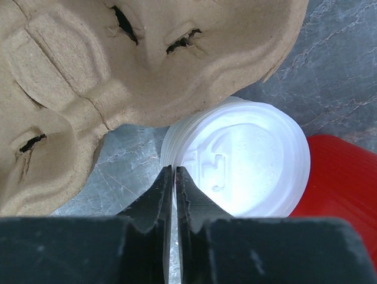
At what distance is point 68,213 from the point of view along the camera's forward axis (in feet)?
0.673

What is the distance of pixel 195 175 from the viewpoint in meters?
0.161

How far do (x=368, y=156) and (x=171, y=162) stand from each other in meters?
0.143

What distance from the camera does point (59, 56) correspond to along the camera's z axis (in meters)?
0.097

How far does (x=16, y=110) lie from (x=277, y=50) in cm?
14.0

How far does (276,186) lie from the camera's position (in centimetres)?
17.0

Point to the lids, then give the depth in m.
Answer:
[240, 160], 0.164 m

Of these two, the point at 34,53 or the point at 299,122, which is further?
the point at 299,122

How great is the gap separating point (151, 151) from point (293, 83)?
0.128m

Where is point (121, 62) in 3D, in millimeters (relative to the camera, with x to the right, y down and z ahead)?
(-31, -37, 118)

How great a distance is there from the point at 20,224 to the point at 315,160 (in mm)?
207

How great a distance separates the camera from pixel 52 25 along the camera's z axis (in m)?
0.093

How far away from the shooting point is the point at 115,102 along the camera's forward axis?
0.114m

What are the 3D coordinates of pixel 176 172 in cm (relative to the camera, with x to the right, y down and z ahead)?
(-0.7, 1.6, 13.2)

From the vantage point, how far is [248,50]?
11.4cm

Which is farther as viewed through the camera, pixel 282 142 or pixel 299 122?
pixel 299 122

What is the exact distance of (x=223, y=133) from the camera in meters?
0.153

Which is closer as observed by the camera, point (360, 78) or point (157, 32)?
point (157, 32)
